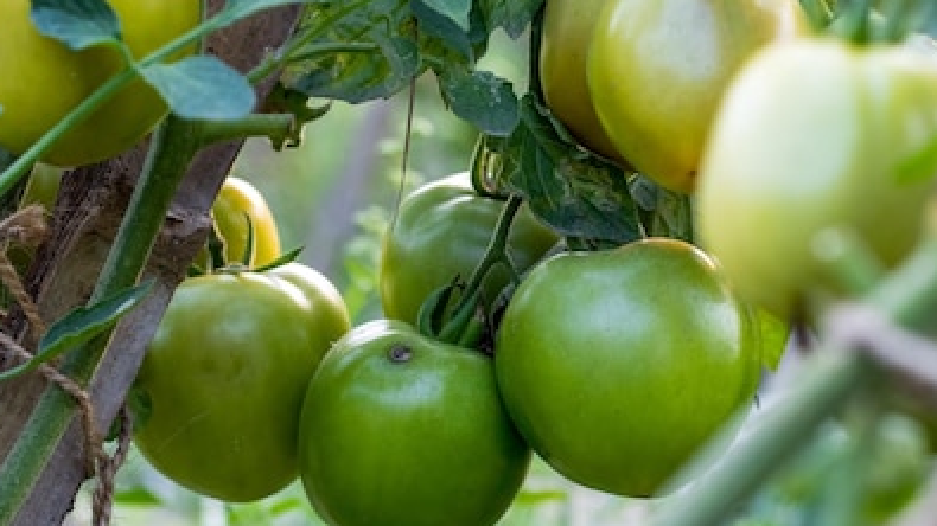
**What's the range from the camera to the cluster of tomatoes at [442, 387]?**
about 77.7 centimetres

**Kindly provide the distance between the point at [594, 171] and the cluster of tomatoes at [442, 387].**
about 7.7 centimetres

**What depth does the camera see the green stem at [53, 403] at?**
about 71.9 centimetres

